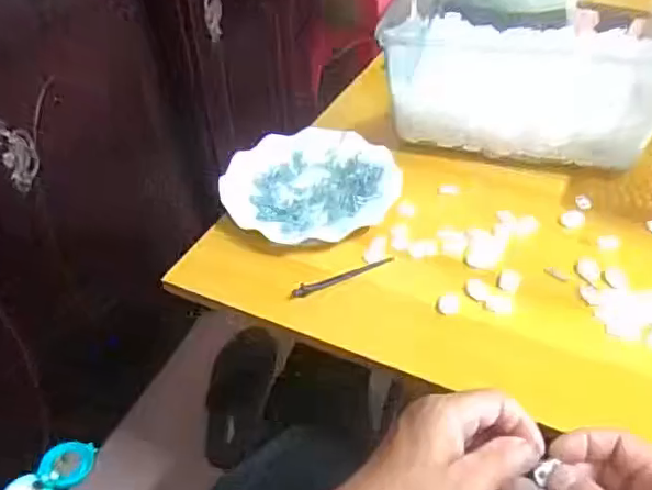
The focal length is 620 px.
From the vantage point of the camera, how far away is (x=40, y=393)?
2.623 ft

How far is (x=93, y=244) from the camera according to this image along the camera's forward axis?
2.750ft

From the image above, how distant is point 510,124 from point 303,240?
0.264 m

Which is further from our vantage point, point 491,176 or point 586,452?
point 491,176

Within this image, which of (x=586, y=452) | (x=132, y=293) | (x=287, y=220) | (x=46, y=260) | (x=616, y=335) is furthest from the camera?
(x=132, y=293)

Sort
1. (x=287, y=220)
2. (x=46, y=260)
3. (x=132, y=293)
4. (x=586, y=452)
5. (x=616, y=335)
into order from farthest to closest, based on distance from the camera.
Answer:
(x=132, y=293) → (x=46, y=260) → (x=287, y=220) → (x=616, y=335) → (x=586, y=452)

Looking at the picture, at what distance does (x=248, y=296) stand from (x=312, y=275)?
0.062 metres

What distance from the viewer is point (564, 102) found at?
646mm

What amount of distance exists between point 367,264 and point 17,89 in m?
0.428

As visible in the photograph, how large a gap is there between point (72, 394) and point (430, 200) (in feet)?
1.858

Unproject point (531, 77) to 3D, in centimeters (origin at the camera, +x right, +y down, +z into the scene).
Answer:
(22.9, -18.7, 68.7)

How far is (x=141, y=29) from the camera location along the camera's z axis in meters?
0.801

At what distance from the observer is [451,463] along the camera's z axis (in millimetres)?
354

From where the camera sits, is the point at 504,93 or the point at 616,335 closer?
the point at 616,335

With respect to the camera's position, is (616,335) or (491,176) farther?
(491,176)

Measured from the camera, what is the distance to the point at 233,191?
64.5cm

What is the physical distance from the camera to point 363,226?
2.000 ft

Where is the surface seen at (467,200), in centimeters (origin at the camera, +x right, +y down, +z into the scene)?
(14.7, -4.6, 64.0)

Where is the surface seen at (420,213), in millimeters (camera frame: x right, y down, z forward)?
(97, -32, 629)

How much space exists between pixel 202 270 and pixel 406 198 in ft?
0.740

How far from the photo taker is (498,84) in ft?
2.269

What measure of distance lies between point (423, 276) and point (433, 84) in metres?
0.274

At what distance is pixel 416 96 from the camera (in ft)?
2.296
